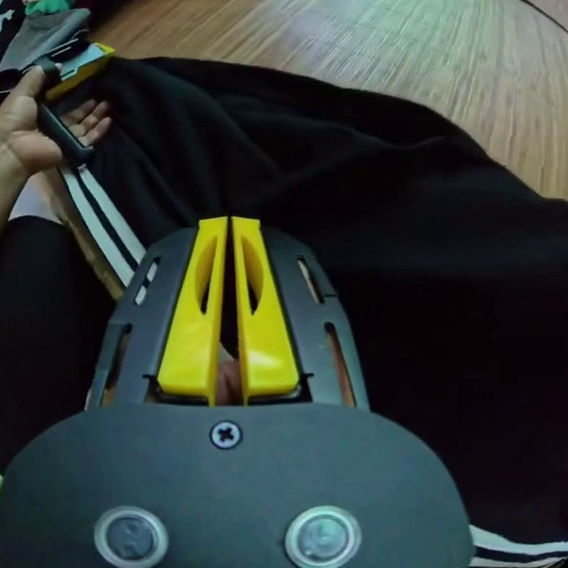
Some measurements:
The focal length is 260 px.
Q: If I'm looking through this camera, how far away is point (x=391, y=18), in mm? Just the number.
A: 245
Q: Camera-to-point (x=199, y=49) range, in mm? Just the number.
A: 282
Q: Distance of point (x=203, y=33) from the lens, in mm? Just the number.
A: 289
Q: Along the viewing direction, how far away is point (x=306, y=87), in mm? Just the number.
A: 218
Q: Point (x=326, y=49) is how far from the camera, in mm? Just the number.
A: 249
